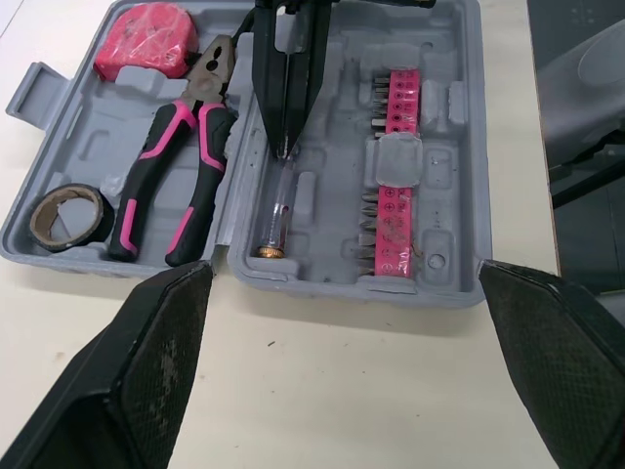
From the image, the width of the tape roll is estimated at 44 millimetres.
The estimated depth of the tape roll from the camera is 213 millimetres.
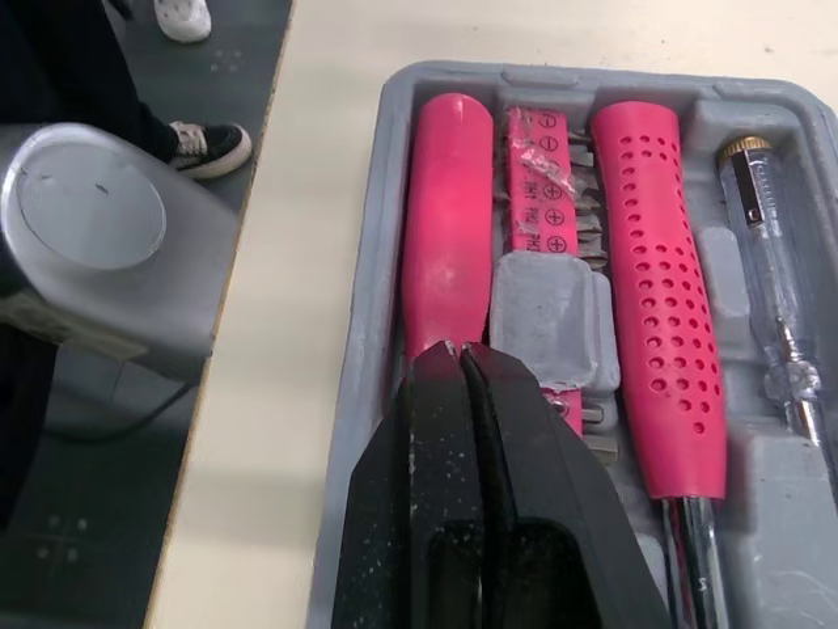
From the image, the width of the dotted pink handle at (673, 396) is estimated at 20 millimetres.
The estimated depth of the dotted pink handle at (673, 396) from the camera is 107 millimetres.
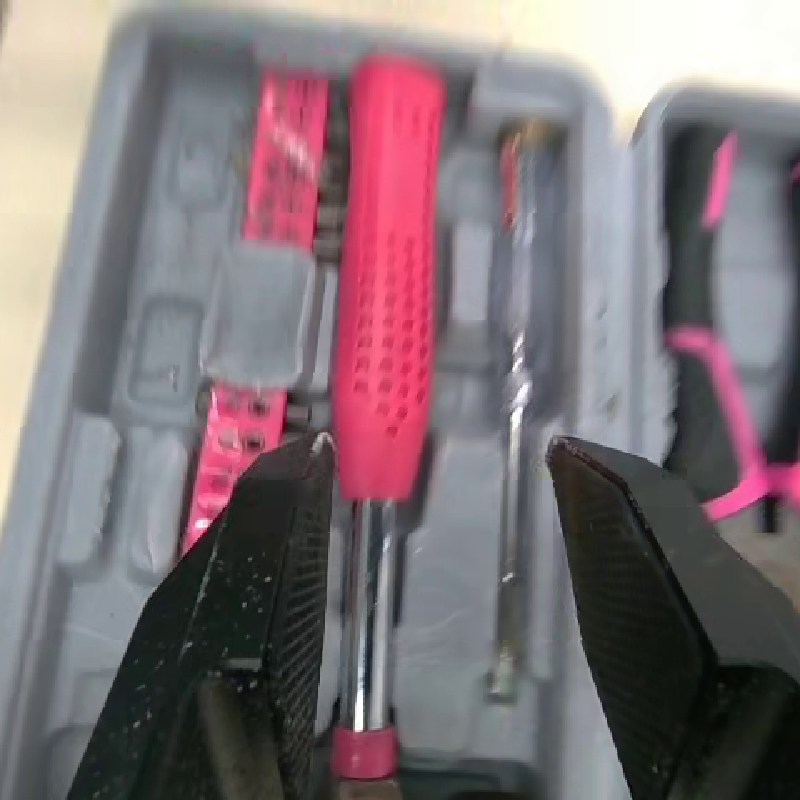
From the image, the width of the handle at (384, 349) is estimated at 21 millimetres.
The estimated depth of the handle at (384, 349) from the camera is 142 millimetres.
